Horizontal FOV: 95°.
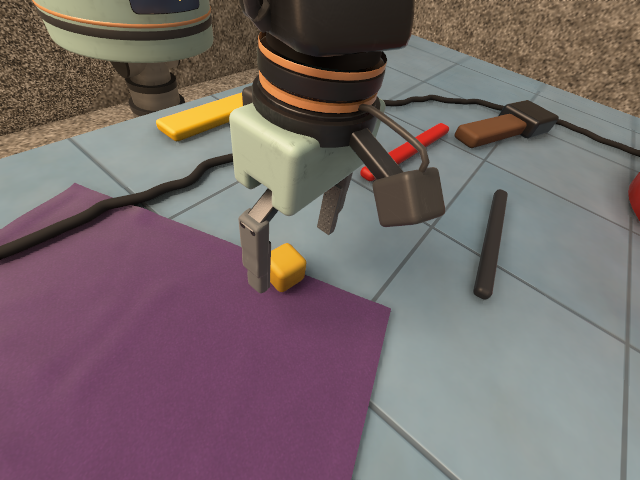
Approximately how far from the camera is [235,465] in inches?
8.06

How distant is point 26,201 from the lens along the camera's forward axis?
1.085 ft

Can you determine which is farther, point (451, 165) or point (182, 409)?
point (451, 165)

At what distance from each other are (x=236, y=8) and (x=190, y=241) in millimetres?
2377

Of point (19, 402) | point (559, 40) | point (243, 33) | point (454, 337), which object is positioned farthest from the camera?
point (243, 33)

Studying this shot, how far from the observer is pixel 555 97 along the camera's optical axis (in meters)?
0.815

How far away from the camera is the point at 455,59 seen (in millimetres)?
914

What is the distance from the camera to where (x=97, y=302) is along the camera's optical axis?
26.5cm

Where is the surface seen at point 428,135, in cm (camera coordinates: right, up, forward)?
(19.6, 18.9, 52.8)

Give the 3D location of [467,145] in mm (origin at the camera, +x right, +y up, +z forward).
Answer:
(280, 179, 554)

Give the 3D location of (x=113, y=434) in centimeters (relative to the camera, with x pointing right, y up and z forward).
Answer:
(-14.6, -13.7, 20.6)

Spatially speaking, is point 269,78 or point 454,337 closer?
point 269,78

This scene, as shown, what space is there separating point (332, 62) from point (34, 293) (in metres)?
0.320

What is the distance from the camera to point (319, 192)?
175 mm

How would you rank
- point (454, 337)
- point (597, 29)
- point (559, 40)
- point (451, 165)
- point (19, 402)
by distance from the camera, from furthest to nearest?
point (559, 40)
point (597, 29)
point (451, 165)
point (454, 337)
point (19, 402)

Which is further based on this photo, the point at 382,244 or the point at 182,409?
the point at 382,244

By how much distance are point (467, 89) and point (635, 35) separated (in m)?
1.433

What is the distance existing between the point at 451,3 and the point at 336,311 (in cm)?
224.7

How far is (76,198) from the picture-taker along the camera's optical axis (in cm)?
33.9

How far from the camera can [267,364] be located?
0.823ft

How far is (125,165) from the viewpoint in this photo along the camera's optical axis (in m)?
0.392

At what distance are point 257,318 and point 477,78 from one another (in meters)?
0.917

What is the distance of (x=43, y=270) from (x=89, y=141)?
0.226m
